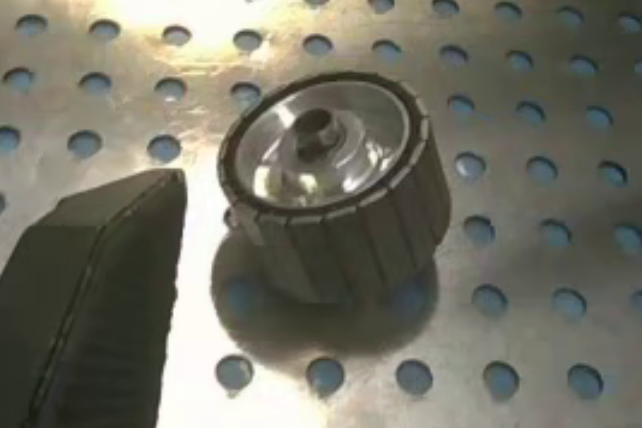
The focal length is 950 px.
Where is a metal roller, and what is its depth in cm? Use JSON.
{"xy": [333, 181], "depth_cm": 15.0}
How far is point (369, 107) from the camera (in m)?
0.159
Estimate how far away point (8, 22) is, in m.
0.198
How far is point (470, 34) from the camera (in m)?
0.212
